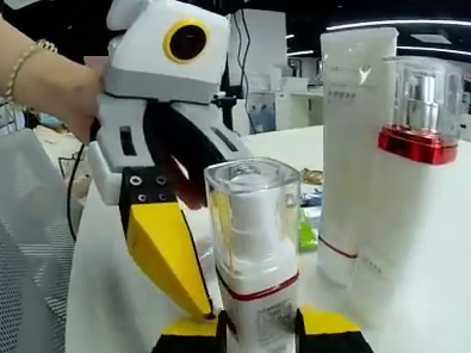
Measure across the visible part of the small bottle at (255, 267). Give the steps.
Actual span ~ 2.9 cm
Edge pixels: (216, 267), (297, 267)
Apparent span = 297 - 216 = 81 px
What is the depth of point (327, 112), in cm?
16.1
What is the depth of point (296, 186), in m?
0.080
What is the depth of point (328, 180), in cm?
17.8
